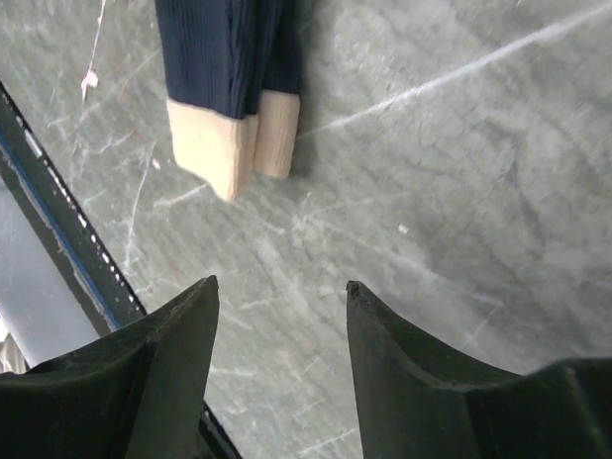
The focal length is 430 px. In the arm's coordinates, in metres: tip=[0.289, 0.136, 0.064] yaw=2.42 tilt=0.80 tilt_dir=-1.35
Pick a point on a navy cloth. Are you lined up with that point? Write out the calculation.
Navy cloth: at (208, 27)
Where the gripper would land if it went straight down: (364, 237)
Error right in the image ~ -0.057 m
Error up in the image ~ 0.083 m
Image right, in the arm's axes = (cos(yaw), sin(yaw)) = (cos(2.42), sin(2.42)) = (-0.751, 0.661)
Image up, in the arm's axes = (-sin(yaw), cos(yaw)) = (-0.661, -0.751)
Move = error right * image right + error up * image up = -0.057 * (-0.751, 0.661) + 0.083 * (-0.661, -0.751) = (-0.012, -0.100) m
Goal = tip + move = (0.289, 0.136) + (-0.012, -0.100) = (0.277, 0.036) m
Length of the move = sqrt((-0.012)**2 + (-0.100)**2) = 0.101 m
Lined up (within 0.02 m)? 0.101 >= 0.02, so no
